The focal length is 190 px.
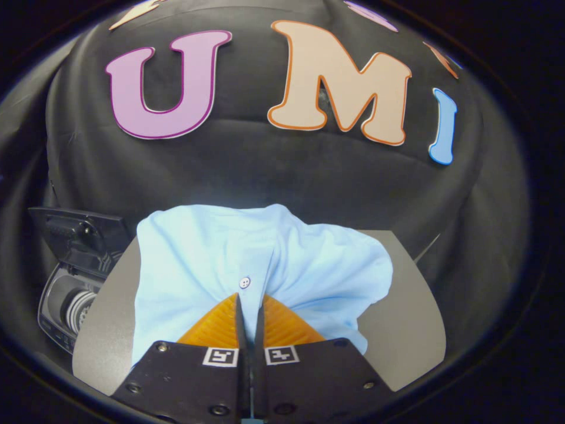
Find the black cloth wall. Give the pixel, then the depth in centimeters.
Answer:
(248, 171), 38.9 centimeters

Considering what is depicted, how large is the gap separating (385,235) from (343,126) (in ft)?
0.781

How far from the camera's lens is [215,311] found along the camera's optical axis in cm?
10.5

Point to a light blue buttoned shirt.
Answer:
(224, 258)

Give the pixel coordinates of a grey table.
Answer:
(406, 318)

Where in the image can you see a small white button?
[244,282]

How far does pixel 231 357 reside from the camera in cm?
5.7

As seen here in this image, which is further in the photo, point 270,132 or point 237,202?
point 237,202

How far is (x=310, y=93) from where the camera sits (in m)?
0.277

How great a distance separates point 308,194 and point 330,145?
0.135 m

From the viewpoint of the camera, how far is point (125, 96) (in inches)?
9.13

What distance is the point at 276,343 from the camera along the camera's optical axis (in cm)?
7.6

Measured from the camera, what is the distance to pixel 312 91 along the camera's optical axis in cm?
27.3

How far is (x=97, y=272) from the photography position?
256mm

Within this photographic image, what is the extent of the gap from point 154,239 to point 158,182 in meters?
0.298

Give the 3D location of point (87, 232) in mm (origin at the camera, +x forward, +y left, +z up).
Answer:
(202, 330, -36)

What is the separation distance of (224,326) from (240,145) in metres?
0.349

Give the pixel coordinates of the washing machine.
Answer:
(67,306)

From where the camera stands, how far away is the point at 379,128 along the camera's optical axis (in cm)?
32.8

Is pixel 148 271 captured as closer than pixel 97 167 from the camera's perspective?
Yes

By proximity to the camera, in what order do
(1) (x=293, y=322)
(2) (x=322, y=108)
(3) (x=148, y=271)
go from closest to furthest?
(1) (x=293, y=322) → (3) (x=148, y=271) → (2) (x=322, y=108)

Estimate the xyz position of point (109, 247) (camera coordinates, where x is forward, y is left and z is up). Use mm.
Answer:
(230, 297, -68)
